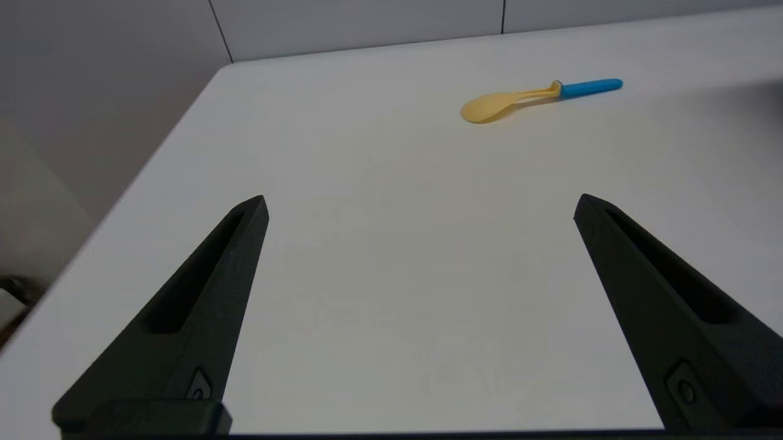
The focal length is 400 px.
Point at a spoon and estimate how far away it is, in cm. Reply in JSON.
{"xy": [493, 102], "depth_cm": 41.3}
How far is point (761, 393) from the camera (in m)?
0.06
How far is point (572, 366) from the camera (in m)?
0.21
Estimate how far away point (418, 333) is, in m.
0.24
